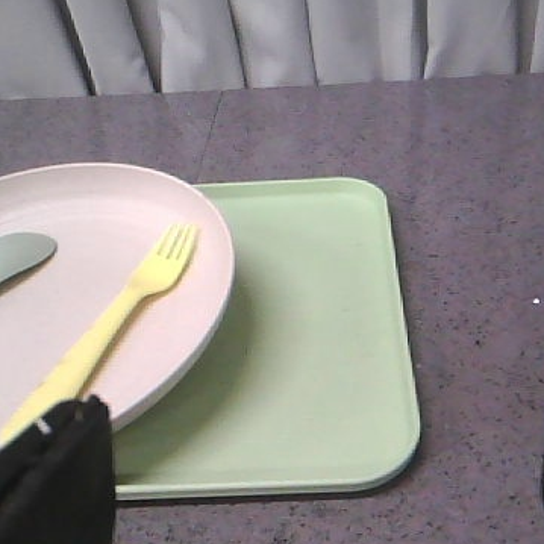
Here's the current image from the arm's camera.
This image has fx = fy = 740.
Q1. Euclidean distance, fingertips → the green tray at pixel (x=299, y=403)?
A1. 10.6 inches

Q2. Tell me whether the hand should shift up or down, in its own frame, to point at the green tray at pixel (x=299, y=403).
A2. down

